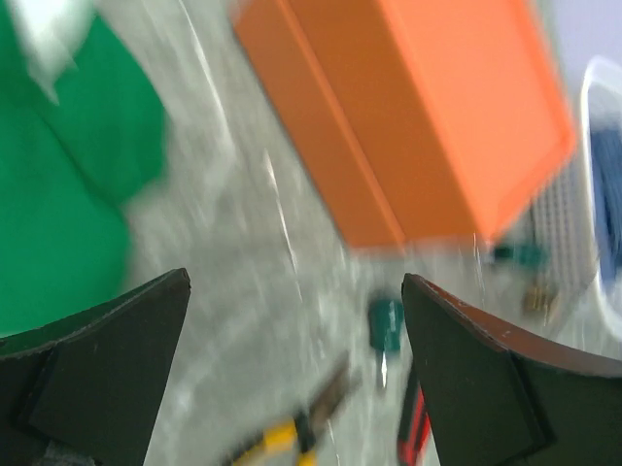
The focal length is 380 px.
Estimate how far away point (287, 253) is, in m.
0.332
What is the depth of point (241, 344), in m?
0.302
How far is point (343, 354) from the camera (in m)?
0.352
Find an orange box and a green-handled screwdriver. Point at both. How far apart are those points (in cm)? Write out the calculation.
Orange box: pixel (422, 109), depth ≈ 22.6 cm
Green-handled screwdriver: pixel (385, 310), depth ≈ 35.2 cm
Difference in the image plane ≈ 14.5 cm
Depth difference = 35.2 − 22.6 = 12.6 cm
Straight-line distance = √(difference in the image plane² + depth difference²) = √(14.5² + 12.6²) = 19.2 cm
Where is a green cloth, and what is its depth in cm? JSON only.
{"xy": [79, 154], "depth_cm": 23.5}
